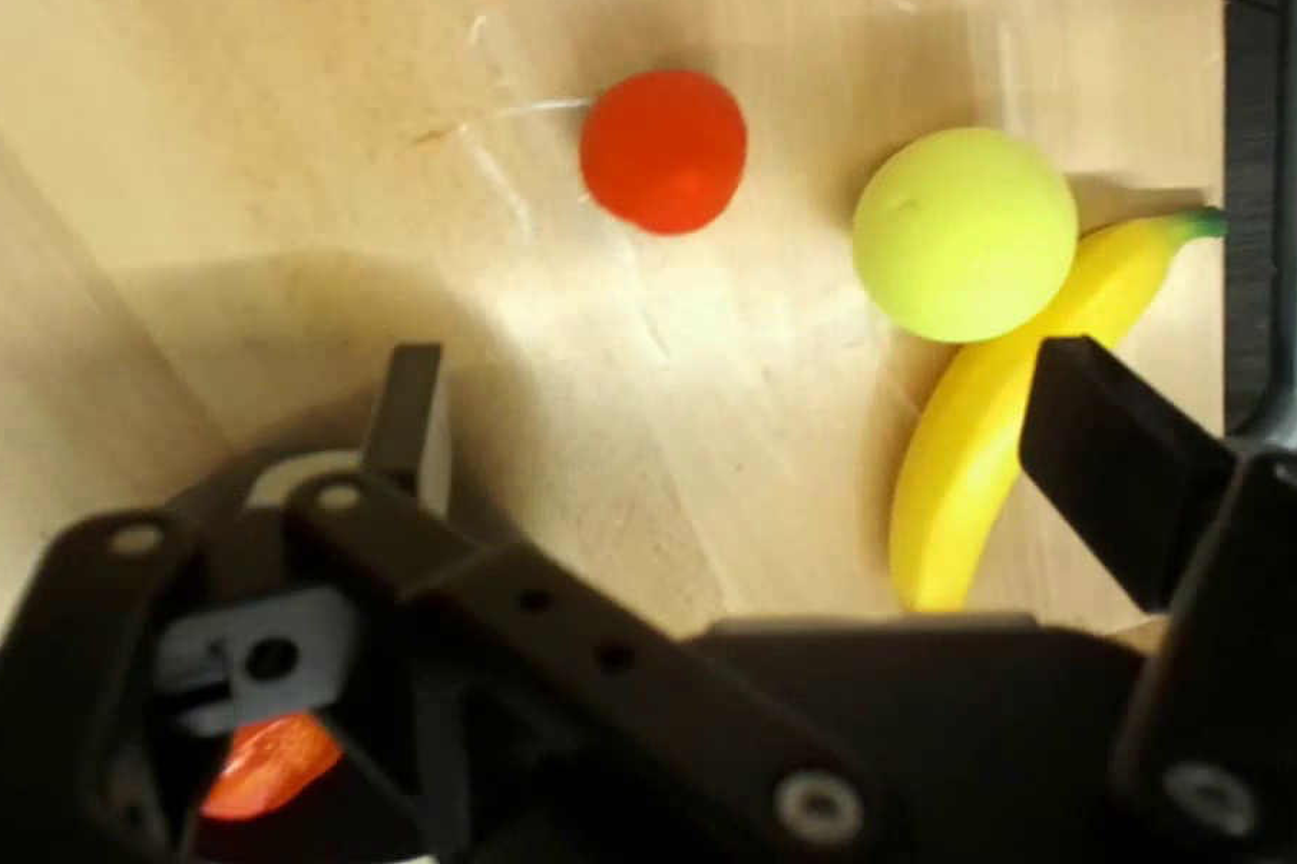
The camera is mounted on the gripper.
### Trimming one side off the image so that the banana stays in, which side goes, the left or right?
left

### Before grasping, the arm should get the yellow ball into the image centre. Should the camera yaw left or right?
right

### If someone accidentally deleted half the image and the banana vanished, which half went, right or left?
right

### If an object sitting exactly at the photo's centre swapped places with the yellow ball, which way would that object move, left or right?
right

